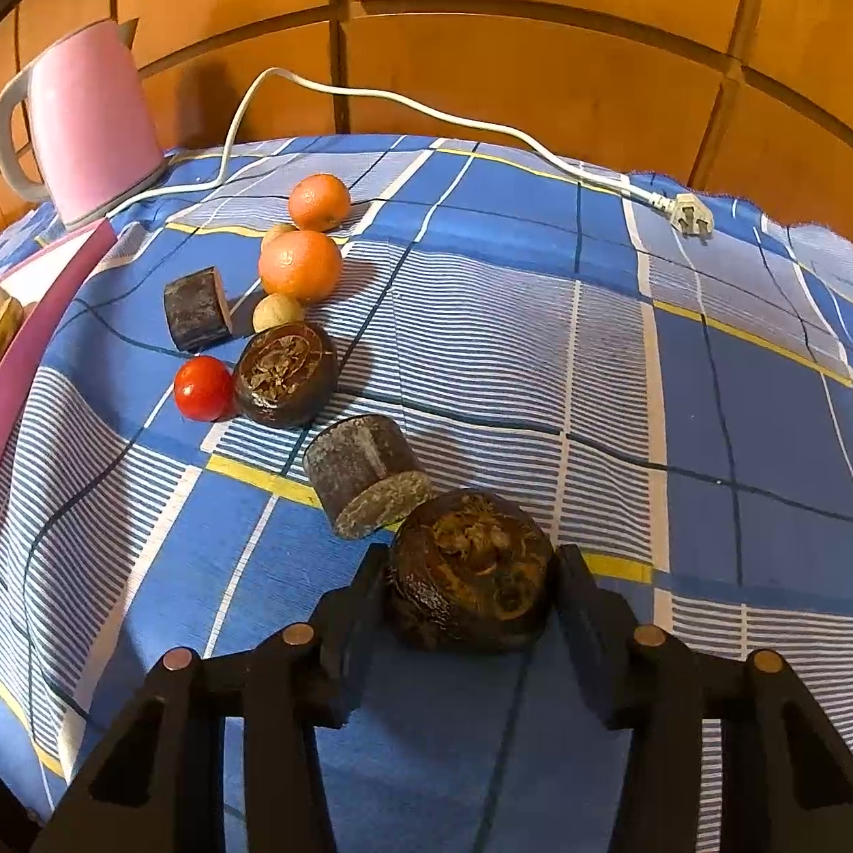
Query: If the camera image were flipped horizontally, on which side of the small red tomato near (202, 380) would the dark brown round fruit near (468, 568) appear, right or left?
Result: left
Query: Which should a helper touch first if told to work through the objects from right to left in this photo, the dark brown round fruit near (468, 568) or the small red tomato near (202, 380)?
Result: the dark brown round fruit
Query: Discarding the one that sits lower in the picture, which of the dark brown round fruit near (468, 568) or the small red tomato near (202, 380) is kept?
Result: the small red tomato
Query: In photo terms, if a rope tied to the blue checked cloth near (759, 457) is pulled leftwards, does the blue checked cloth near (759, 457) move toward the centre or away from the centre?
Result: toward the centre
